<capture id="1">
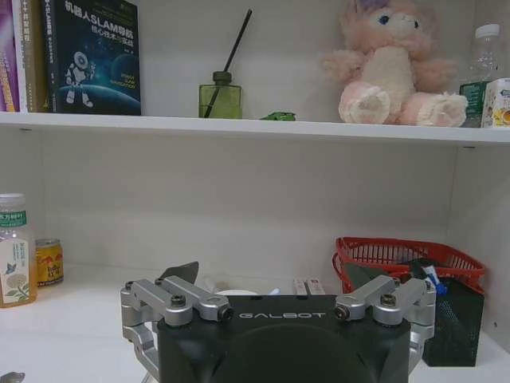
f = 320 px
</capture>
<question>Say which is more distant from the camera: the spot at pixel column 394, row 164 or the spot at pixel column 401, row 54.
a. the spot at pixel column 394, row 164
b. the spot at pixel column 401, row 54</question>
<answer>a</answer>
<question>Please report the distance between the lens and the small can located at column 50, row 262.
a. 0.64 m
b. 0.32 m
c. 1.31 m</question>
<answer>a</answer>
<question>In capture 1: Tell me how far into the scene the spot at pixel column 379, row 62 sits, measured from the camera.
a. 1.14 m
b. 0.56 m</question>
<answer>b</answer>
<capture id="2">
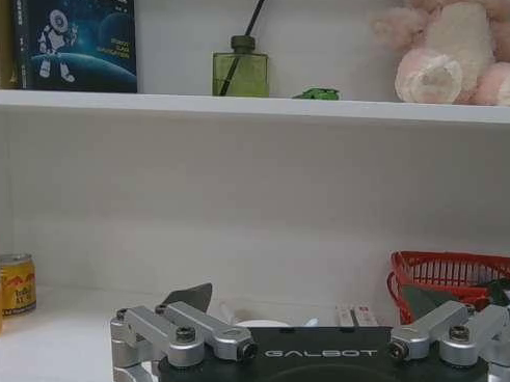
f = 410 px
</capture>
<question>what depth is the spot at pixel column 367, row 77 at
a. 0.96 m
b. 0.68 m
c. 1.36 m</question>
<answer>b</answer>
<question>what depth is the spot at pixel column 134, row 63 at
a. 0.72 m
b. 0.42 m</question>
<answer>a</answer>
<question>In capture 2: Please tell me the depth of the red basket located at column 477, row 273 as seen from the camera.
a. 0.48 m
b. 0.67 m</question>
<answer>b</answer>
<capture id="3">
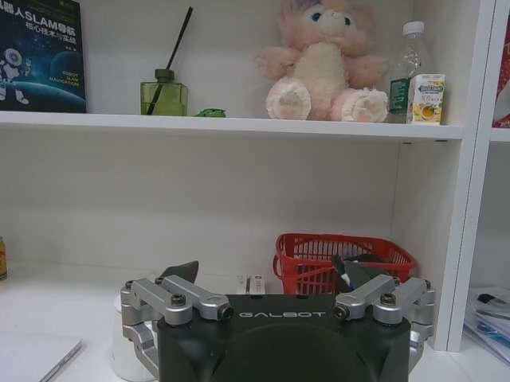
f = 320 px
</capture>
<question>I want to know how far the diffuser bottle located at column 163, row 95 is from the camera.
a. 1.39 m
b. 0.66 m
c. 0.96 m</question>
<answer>b</answer>
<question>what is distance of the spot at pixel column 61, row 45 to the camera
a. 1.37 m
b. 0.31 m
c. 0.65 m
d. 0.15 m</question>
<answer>c</answer>
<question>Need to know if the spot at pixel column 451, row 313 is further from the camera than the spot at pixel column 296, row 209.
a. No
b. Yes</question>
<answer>a</answer>
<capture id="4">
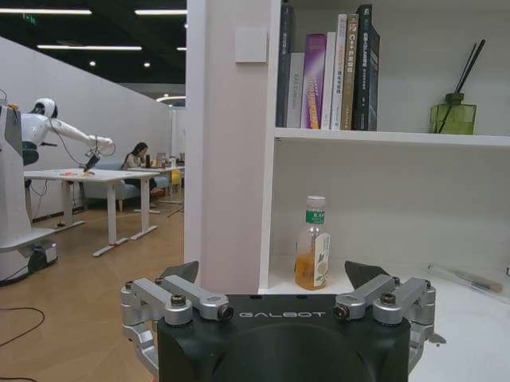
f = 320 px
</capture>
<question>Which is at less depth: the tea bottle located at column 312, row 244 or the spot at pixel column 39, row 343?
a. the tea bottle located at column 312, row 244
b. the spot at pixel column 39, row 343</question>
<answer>a</answer>
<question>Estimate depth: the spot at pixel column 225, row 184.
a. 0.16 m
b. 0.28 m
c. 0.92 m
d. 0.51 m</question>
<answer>c</answer>
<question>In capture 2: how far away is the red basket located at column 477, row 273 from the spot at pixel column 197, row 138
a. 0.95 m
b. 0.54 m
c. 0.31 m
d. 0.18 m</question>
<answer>b</answer>
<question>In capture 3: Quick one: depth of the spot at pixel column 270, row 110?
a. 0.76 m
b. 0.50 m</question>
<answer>b</answer>
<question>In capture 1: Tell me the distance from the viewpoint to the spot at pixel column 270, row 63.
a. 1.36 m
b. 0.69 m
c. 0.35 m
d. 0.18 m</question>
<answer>b</answer>
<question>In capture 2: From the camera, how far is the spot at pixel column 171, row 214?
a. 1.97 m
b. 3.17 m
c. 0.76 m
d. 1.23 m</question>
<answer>c</answer>
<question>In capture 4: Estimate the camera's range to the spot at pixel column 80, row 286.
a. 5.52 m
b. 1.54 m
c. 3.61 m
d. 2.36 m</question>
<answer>d</answer>
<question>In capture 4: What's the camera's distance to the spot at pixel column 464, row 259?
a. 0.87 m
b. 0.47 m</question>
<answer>a</answer>
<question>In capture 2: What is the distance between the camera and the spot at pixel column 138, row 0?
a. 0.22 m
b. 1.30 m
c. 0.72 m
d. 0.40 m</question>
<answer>c</answer>
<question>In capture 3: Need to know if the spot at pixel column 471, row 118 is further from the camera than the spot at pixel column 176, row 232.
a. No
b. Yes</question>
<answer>a</answer>
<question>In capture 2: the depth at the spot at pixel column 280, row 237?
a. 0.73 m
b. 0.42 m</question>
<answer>a</answer>
